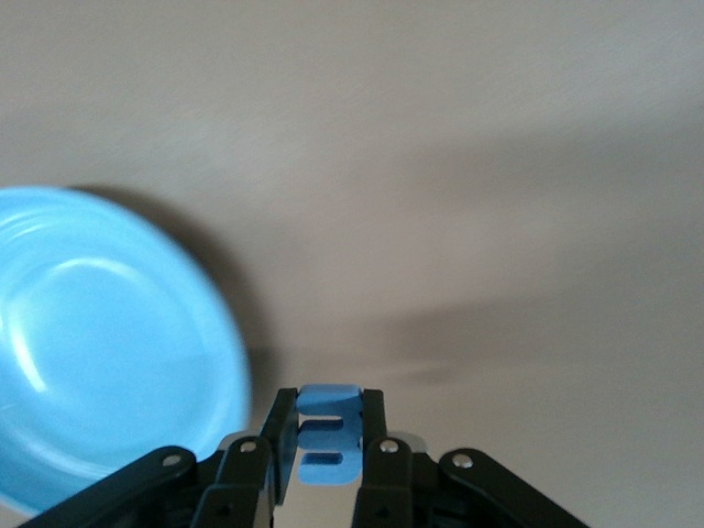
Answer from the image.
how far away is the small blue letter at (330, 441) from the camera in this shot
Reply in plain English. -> It's roughly 15 centimetres from the lens.
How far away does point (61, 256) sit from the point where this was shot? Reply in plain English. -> 23 centimetres or so.
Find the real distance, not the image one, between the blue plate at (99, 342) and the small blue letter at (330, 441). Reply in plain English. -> About 16 centimetres apart.
